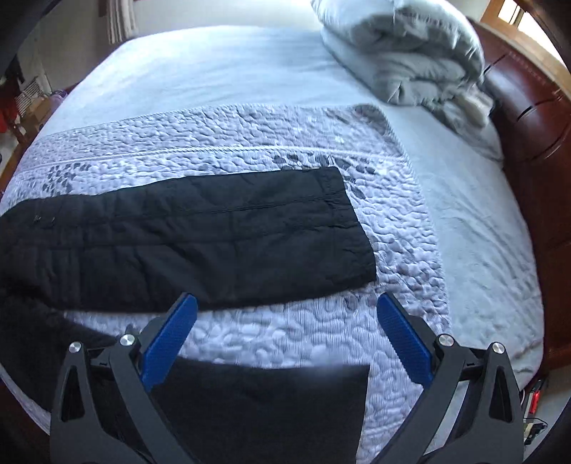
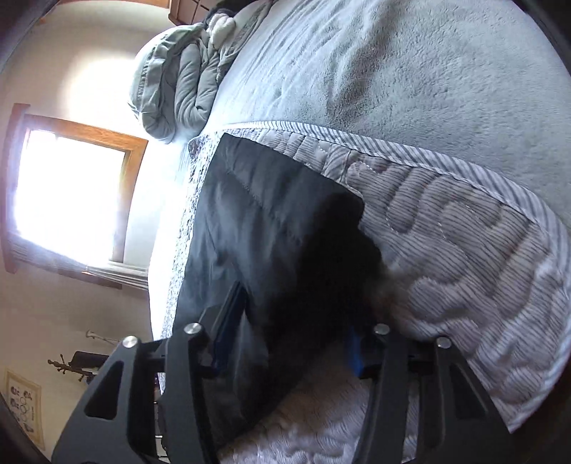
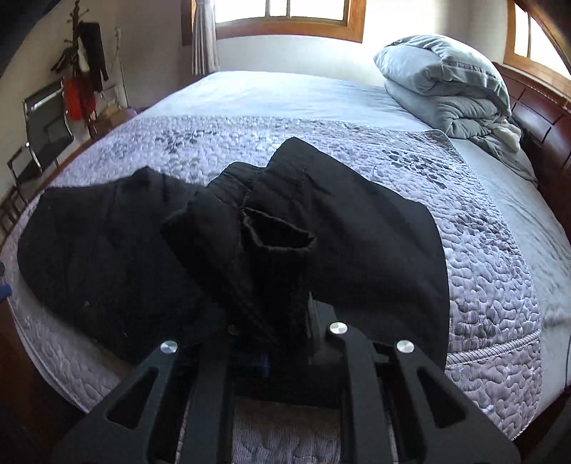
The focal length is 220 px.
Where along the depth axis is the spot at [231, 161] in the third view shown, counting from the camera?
411 mm
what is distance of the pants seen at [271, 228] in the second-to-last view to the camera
93 mm
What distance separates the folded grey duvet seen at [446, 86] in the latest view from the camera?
561 mm
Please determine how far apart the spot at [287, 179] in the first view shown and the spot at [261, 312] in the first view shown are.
198 mm
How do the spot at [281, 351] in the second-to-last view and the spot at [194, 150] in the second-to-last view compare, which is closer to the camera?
the spot at [281, 351] in the second-to-last view
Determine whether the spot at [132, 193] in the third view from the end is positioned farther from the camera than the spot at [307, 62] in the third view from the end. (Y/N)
N
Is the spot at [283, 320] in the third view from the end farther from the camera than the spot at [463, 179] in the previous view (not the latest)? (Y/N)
Y
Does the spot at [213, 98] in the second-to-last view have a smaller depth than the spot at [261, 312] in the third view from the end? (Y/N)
N
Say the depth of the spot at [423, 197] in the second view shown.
83 mm
